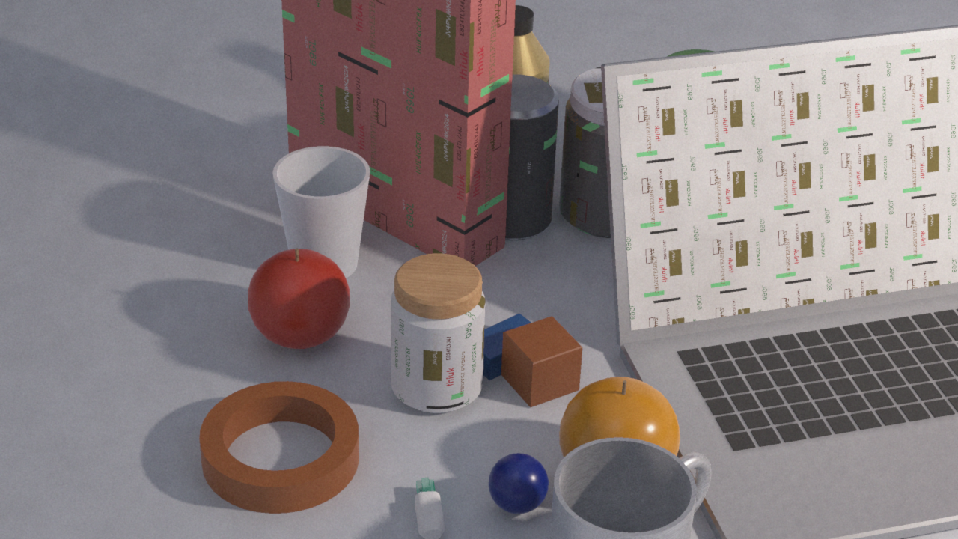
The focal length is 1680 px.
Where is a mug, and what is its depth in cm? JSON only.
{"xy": [627, 491], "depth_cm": 107.9}
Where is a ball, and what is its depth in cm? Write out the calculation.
Pixel: (518, 483)
Edge pixels: (518, 453), (518, 513)
Size in the image = 513 - 453 = 60 px
True size ~ 3.9 cm
Depth = focal length * true size / size in the image = 1680 * 3.9 / 60 = 109.2 cm
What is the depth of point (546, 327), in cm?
121.3
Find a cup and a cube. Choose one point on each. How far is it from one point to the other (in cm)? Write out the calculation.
Cup: at (323, 215), depth ~ 127.0 cm
Cube: at (541, 361), depth ~ 118.3 cm
Offset in the image plane ~ 19.3 cm
Depth offset = 127.0 - 118.3 = 8.7 cm
Distance = sqrt(offset in the image plane**2 + depth offset**2) = sqrt(19.3**2 + 8.7**2) = 21.2 cm
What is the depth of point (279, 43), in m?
1.632
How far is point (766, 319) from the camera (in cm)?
127.3
